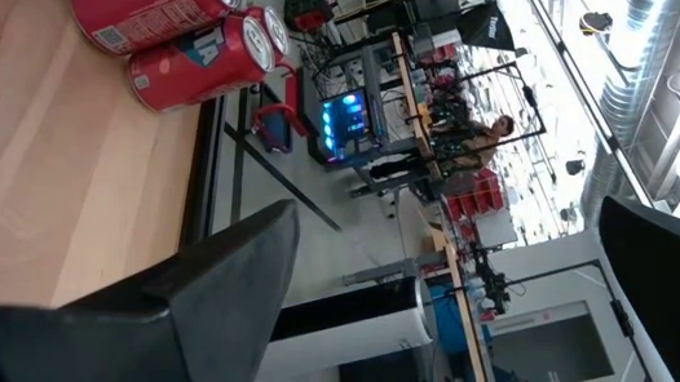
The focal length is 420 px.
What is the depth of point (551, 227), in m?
4.408
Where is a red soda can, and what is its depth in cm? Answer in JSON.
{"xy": [261, 13], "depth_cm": 43.4}
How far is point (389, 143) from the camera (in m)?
3.216
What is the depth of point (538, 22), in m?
4.670
